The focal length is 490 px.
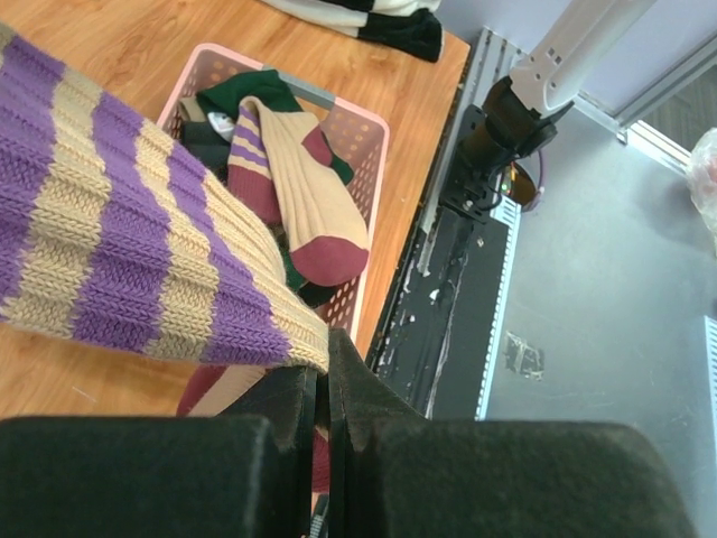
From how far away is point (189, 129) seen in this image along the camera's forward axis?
414mm

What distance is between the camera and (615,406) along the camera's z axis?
1.963 ft

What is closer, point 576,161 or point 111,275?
point 111,275

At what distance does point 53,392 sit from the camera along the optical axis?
1.181 ft

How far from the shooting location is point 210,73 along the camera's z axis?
472 millimetres

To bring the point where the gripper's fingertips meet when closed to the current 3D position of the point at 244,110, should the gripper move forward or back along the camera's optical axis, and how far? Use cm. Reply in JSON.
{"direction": "forward", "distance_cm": 28.1}

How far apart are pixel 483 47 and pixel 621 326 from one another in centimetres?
49.1

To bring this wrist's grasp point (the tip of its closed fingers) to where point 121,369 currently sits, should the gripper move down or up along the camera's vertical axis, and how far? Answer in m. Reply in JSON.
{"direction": "down", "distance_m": 0.063}

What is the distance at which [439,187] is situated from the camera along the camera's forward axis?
629 mm

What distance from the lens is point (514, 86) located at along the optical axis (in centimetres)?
54.1

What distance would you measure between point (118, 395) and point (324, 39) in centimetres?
52.3

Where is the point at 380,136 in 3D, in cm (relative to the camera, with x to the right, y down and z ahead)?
(2.2, -13.9, 51.2)

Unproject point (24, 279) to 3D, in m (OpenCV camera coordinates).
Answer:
(-0.065, 0.002, 0.089)

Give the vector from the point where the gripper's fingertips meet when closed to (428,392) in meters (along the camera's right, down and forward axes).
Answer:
(0.081, 0.106, 0.349)

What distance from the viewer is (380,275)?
1.758ft

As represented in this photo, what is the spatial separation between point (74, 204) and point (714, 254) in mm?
984

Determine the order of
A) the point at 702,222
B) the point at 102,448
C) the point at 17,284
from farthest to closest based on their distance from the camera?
the point at 702,222 > the point at 17,284 > the point at 102,448

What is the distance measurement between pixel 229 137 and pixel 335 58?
0.294m

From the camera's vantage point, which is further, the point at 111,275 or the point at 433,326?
the point at 433,326

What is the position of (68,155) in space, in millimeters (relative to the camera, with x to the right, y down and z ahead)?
(-62, -24, 99)

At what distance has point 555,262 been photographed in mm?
662

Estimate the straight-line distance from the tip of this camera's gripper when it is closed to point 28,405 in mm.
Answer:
326

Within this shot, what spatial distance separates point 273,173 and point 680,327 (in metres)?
0.633

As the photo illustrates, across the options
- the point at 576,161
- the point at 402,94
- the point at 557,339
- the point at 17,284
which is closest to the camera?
the point at 17,284

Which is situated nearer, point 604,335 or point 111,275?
point 111,275

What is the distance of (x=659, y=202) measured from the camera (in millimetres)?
833

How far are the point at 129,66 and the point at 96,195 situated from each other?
502 millimetres
